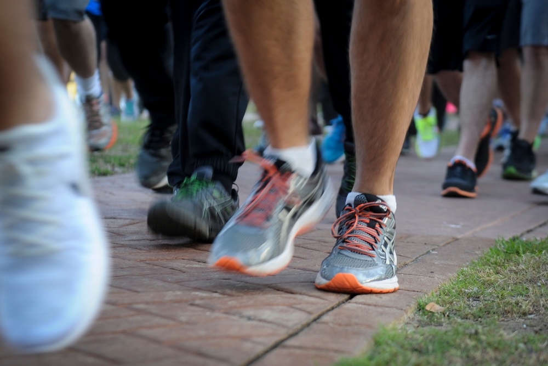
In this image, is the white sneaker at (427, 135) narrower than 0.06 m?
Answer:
no
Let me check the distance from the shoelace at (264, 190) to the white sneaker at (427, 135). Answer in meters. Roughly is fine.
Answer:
2.4
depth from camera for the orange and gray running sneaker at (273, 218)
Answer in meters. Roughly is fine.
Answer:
1.4
